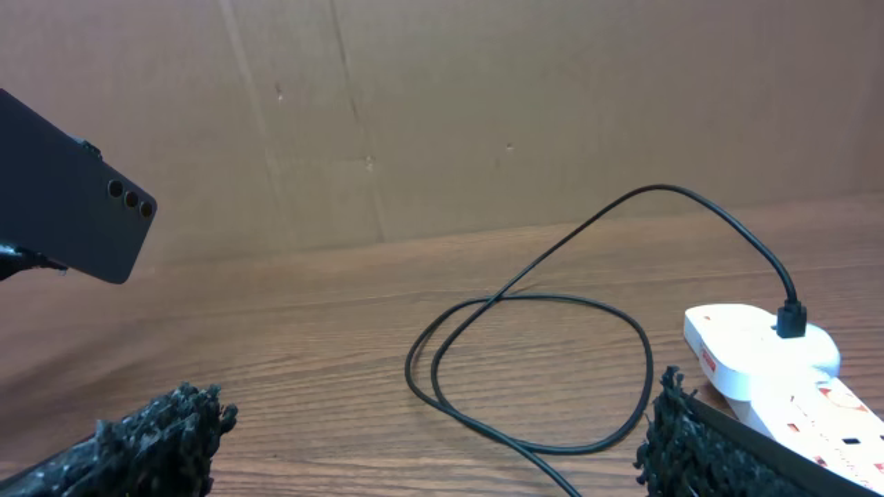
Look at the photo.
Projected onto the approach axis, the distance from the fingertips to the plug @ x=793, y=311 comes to fifteen centimetres.
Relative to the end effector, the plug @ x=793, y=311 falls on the right.
